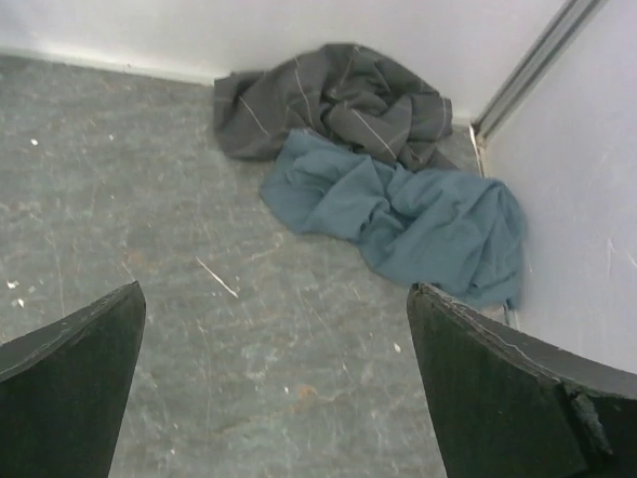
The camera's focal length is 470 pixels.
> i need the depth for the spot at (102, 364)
10.9 centimetres
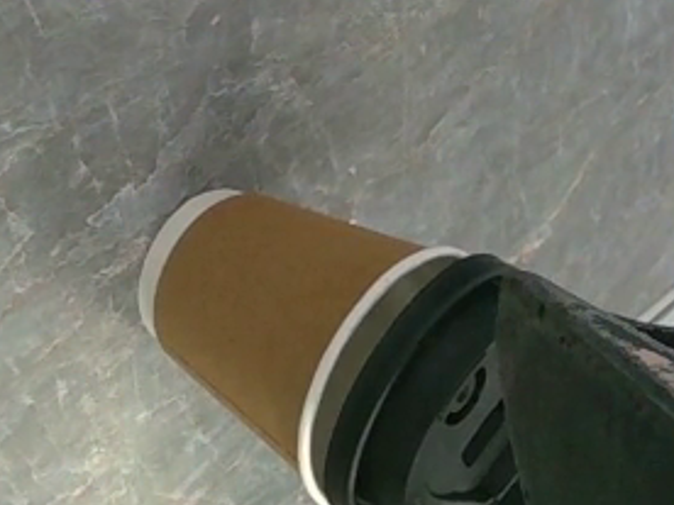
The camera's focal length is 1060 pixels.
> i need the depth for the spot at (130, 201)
34.0 centimetres
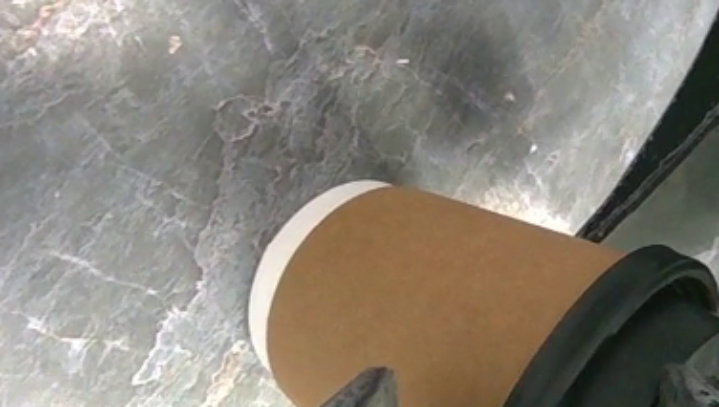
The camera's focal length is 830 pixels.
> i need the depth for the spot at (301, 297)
20.0 centimetres
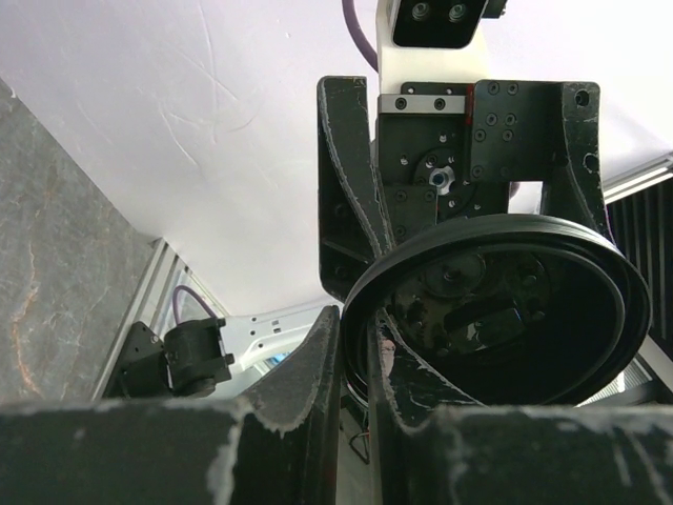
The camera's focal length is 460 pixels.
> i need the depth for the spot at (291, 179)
78.4 centimetres
